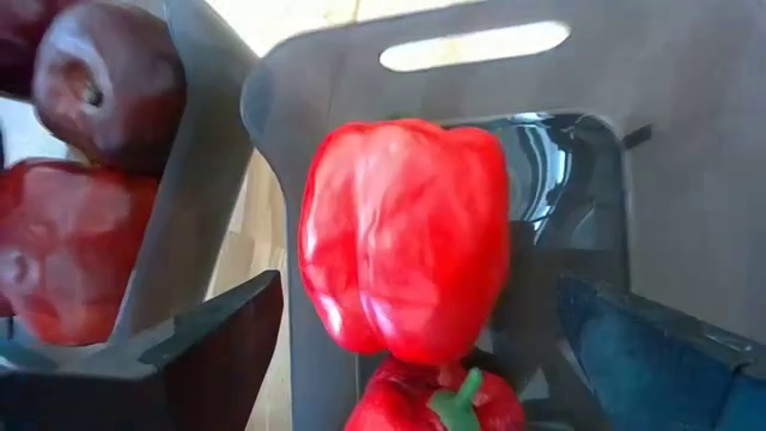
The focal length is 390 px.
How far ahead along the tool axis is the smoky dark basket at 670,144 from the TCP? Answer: 6.8 cm.
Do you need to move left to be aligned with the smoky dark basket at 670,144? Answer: No.
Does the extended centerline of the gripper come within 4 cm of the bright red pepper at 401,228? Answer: Yes.
